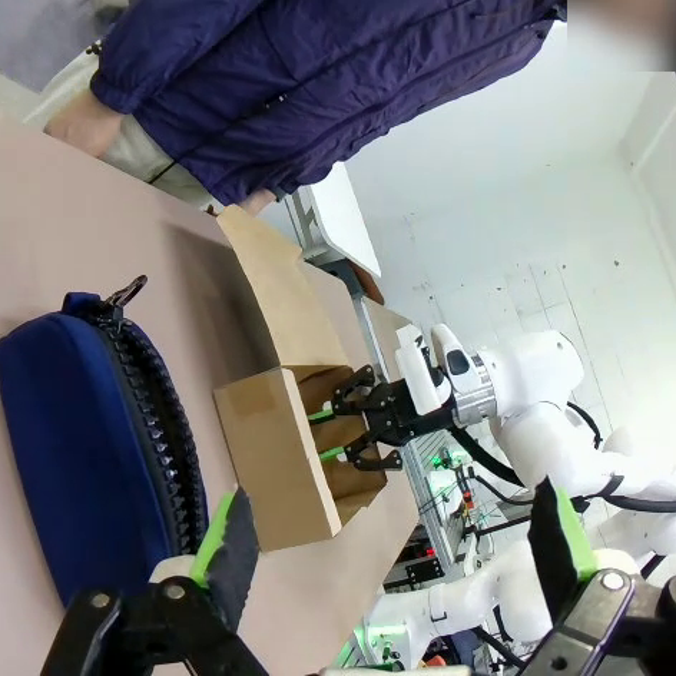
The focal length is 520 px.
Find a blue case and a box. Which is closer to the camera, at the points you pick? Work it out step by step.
Blue case: at (98, 426), depth ≈ 27.4 cm
Box: at (305, 497), depth ≈ 50.4 cm
Depths: 27.4 < 50.4
Closer to the camera: blue case
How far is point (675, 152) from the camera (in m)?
2.55
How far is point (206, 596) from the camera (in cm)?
9.5
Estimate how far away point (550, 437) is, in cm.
60.0
